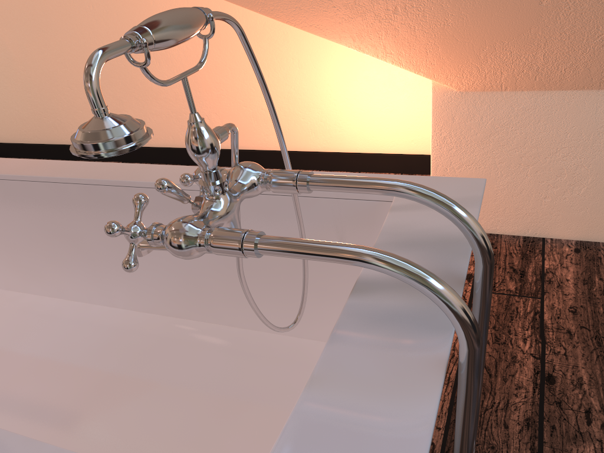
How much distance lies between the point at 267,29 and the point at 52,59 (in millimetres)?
1353

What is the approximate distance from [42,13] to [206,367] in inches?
98.8

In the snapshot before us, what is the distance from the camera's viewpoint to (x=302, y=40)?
2.38 m

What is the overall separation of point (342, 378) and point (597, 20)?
1267 mm

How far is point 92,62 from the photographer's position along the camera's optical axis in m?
0.43

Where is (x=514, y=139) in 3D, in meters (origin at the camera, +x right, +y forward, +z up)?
(0.72, 1.76, 0.36)

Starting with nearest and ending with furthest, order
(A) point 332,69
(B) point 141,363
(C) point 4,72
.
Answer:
(B) point 141,363, (A) point 332,69, (C) point 4,72

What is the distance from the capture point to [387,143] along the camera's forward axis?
252cm

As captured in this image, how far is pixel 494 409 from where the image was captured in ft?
4.38

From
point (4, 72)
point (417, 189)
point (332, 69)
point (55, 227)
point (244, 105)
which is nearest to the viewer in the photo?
point (417, 189)

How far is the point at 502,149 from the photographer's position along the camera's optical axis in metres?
1.80

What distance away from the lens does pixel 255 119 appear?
2707mm

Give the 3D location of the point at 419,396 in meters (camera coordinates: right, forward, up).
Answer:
(0.12, 0.55, -0.16)

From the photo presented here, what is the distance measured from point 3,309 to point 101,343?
0.38 meters

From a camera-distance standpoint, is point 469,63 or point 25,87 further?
point 25,87

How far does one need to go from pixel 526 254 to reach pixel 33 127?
299 centimetres

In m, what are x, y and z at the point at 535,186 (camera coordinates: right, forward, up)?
(0.82, 1.83, 0.22)

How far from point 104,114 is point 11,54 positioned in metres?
3.15

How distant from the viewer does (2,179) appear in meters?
1.28

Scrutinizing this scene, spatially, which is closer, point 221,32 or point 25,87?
point 221,32

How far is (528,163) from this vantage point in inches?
70.7

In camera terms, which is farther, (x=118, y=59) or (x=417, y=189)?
(x=118, y=59)

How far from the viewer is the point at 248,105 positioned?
2671 mm
